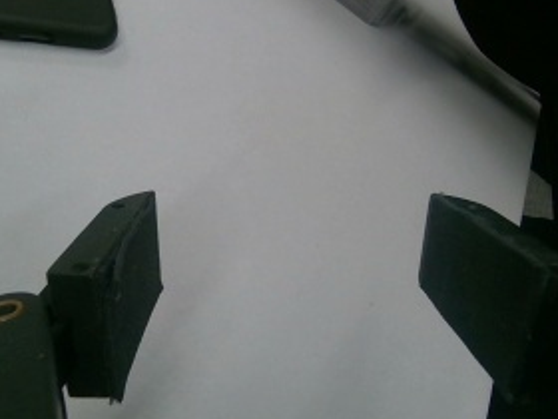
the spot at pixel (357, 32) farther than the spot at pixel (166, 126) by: 0.12 m.
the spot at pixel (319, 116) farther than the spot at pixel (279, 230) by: 0.06 m.
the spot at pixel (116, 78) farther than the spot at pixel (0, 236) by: 0.06 m.
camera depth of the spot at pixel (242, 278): 0.18 m.
